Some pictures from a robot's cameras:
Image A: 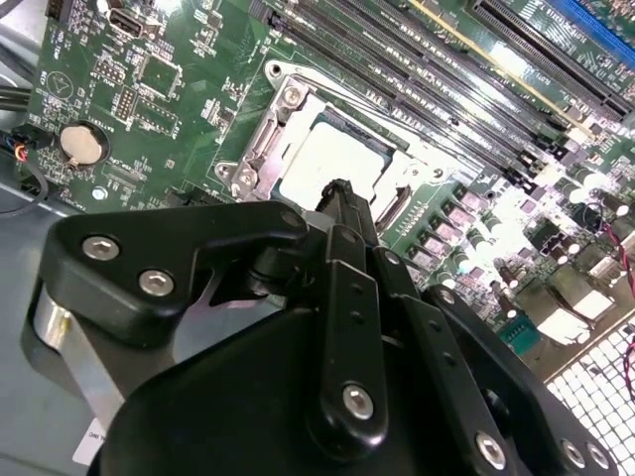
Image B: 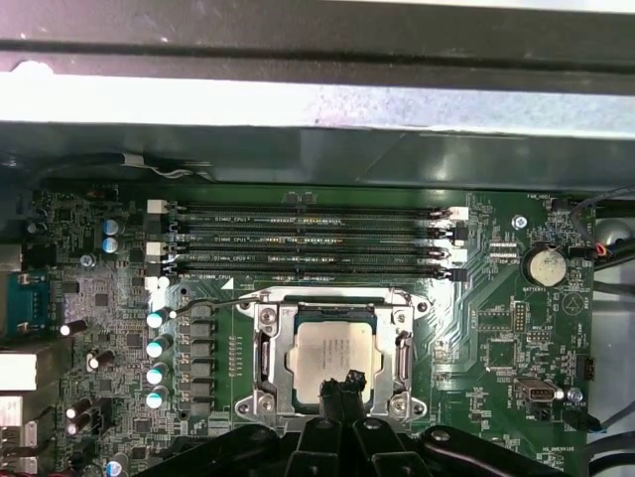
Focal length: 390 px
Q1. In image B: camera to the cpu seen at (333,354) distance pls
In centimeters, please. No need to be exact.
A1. ~20 centimetres.

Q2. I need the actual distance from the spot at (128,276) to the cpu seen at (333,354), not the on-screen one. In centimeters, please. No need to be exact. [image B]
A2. ~12 centimetres.

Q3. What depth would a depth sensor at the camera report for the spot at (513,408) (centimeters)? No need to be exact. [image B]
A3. ~22 centimetres.

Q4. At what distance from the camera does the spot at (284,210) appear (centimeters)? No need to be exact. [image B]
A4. ~21 centimetres.

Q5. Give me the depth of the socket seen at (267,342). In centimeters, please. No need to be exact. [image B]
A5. ~21 centimetres.

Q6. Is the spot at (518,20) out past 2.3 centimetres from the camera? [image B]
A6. Yes.

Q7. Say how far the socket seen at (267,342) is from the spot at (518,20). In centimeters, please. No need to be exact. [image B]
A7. ~18 centimetres.

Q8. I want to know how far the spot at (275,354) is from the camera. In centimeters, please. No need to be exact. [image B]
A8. ~20 centimetres.

